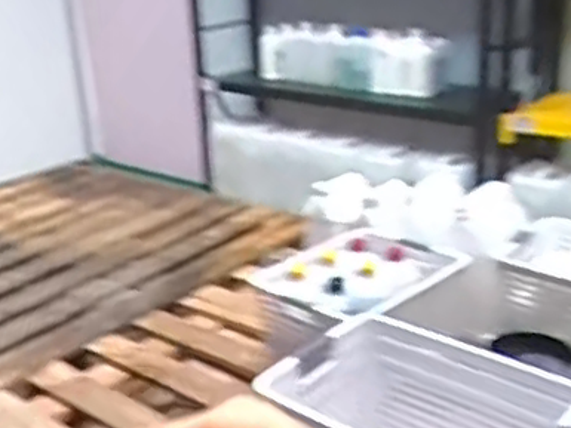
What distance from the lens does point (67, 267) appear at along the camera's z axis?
2059 millimetres

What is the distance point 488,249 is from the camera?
174.0 cm

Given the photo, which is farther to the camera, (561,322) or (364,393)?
(561,322)

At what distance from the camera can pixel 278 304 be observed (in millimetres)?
1489

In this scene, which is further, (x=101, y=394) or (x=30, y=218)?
(x=30, y=218)

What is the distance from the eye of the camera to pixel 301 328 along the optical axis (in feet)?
4.902

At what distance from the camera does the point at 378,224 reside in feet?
5.986

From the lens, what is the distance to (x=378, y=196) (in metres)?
1.787

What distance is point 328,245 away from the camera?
1.605 m

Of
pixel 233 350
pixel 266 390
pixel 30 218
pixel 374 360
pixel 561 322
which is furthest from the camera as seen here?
pixel 30 218

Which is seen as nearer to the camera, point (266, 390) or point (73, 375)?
point (266, 390)

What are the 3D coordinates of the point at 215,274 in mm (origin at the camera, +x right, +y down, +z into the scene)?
(-178, 156, 2137)

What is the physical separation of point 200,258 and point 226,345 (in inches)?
16.62

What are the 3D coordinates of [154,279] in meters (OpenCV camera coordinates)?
(-0.338, 0.169, 2.152)

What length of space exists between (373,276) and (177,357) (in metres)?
0.474

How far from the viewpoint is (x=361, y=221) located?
186.3 centimetres

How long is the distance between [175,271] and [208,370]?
505mm

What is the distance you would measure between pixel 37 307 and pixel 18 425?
666 mm

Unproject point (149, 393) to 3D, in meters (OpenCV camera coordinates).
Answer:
(-0.268, 0.354, 1.631)

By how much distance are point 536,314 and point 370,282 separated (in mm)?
296

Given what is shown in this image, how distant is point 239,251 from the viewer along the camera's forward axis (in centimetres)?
216.1

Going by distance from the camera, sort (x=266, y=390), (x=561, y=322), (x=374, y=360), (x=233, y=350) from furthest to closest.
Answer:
(x=233, y=350) → (x=561, y=322) → (x=374, y=360) → (x=266, y=390)

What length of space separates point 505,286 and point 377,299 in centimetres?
22.6
